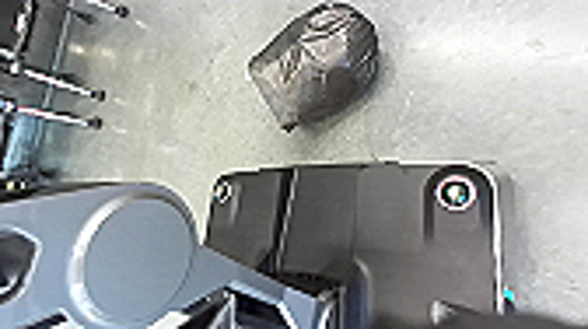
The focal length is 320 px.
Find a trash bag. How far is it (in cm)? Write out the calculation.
Location: (313, 71)
Edge pixels: (267, 96), (374, 29)
Span in pixels = √((374 - 267)² + (96 - 29)²) = 126 px
Actual span ≈ 31.5 cm
Distance = focal length × actual span / span in pixels = 320 × 31.5 / 126 = 80.0 cm
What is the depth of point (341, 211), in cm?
65.1
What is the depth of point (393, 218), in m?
0.547
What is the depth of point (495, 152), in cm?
71.7
